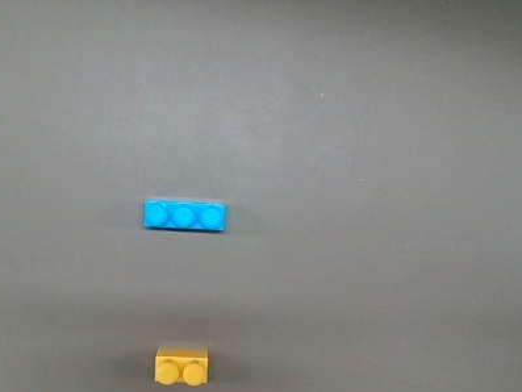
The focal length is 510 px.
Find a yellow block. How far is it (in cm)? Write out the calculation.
Position in the image: (176, 365)
Endpoints: (155, 366), (206, 367)
Span in the image = √((206 − 155)² + (367 − 366)²) = 51 px
Physical span ≈ 6.0 cm
Distance from the camera = focal length × physical span ÷ span in the image = 510 × 6.0 ÷ 51 = 60.0 cm
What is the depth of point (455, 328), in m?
0.663
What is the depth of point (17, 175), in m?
0.626
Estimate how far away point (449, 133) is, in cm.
64.9
